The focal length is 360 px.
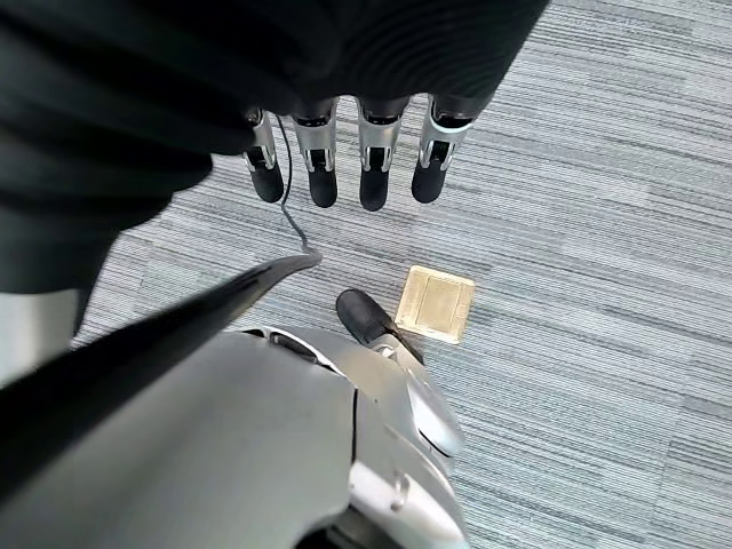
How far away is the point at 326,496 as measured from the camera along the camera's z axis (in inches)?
3.14

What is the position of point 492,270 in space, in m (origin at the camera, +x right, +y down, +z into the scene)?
(0.230, -0.033, 0.581)

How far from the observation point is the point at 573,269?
22.49 inches

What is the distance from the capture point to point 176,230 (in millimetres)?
648

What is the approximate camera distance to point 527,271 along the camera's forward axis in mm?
577

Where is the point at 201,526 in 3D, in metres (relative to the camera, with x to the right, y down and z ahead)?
(-0.025, 0.040, 0.061)

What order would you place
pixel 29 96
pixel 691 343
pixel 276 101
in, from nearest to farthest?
1. pixel 29 96
2. pixel 276 101
3. pixel 691 343

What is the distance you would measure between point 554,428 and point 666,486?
190 millimetres

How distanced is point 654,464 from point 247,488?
0.73m

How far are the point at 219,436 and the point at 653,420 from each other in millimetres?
713

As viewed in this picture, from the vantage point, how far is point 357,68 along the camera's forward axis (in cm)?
6.7

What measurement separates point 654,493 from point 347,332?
1.765ft

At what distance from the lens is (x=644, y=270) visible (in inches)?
22.06

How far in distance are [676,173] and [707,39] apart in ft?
0.72

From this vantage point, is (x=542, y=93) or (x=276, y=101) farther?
(x=542, y=93)

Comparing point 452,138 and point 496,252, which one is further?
point 496,252

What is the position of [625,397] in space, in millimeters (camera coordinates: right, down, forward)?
(429, 166, 564)

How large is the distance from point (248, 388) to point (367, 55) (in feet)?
0.26

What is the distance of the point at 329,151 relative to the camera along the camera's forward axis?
0.513 ft

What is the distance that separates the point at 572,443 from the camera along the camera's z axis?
56.8cm

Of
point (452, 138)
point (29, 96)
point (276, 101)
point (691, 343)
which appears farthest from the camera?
point (691, 343)

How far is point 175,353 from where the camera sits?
7.5 cm

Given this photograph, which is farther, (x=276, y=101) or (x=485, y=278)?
(x=485, y=278)
